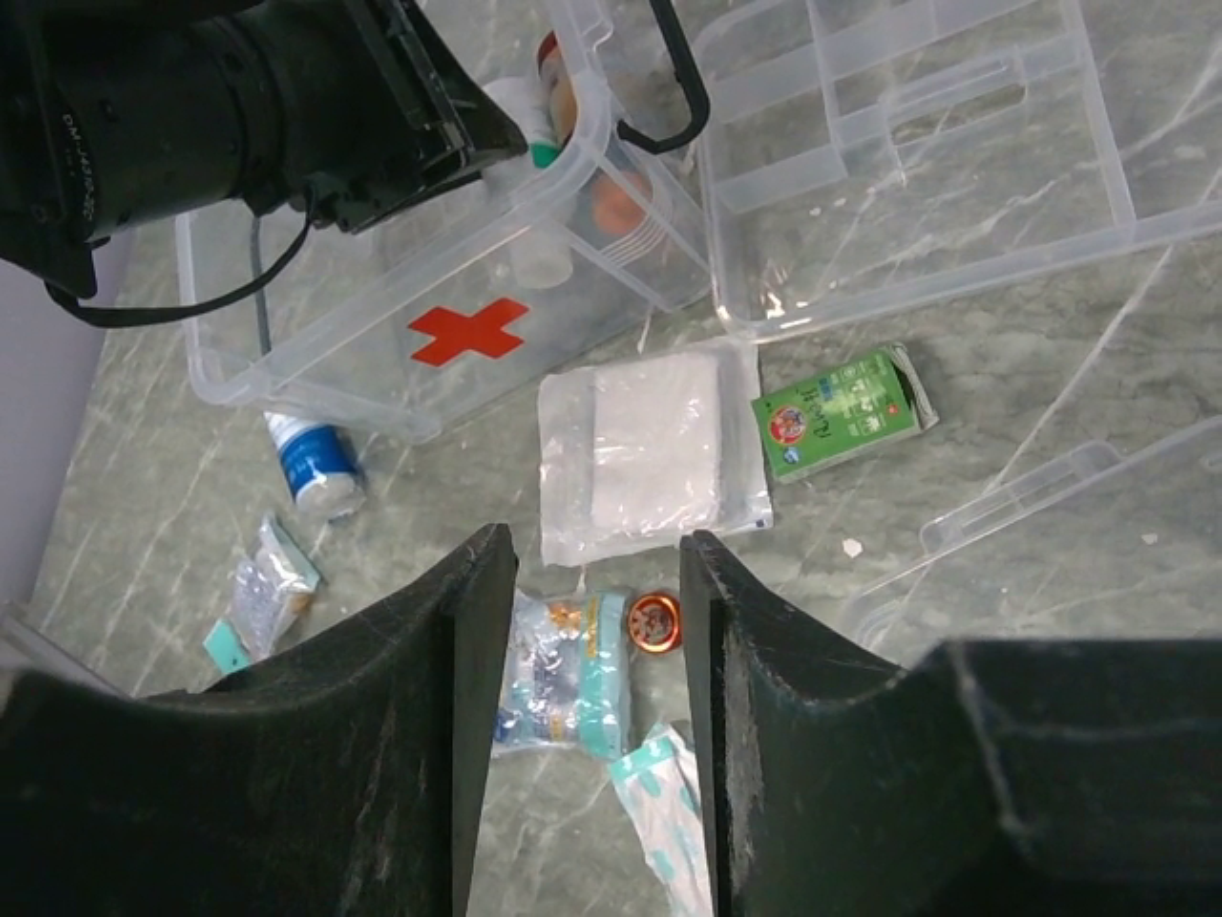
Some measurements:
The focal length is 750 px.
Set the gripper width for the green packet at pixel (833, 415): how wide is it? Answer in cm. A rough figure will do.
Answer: 3 centimeters
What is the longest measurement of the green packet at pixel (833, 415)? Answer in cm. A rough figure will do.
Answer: 6 centimeters
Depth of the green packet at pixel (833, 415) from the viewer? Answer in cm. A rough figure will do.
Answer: 28 centimeters
